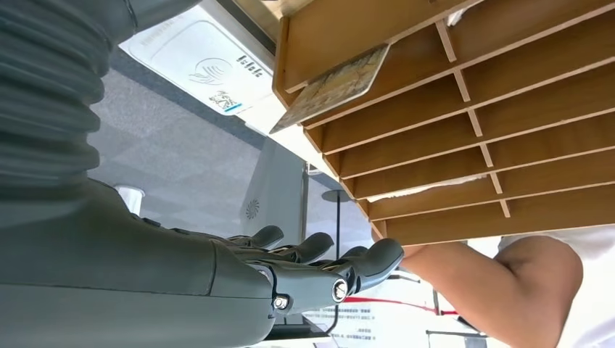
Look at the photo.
Depth-wise, point <402, 232> or point <555, 170>: which comes first? Point <555, 170>.
Distance of point <203, 18> from camera < 10 inches? True or false? True.
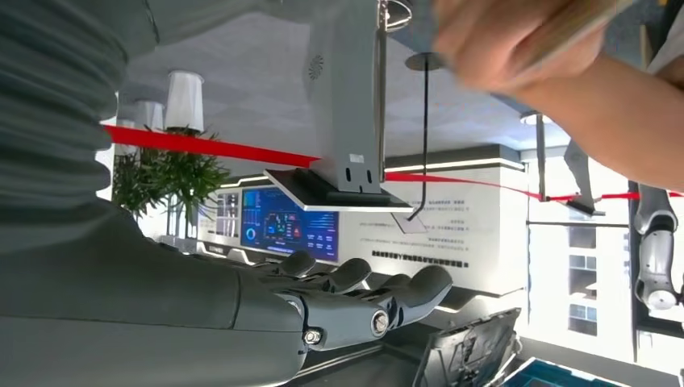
Distance of point <650, 201> from camera < 30 inches? True or false? False.
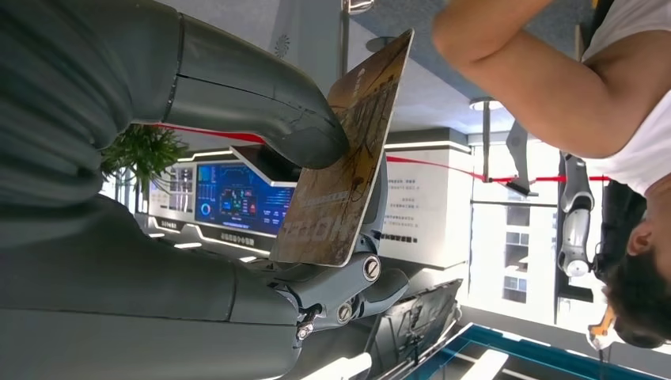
Distance of point <446, 139> from camera < 100 inches? True or false? False.
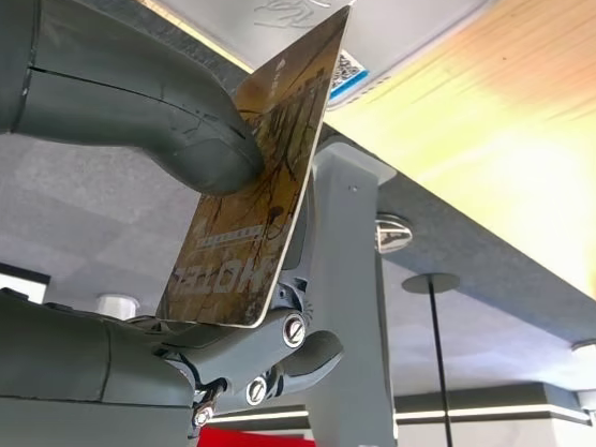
Distance of point <241, 23> from camera < 3.2 inches? True or false? False.
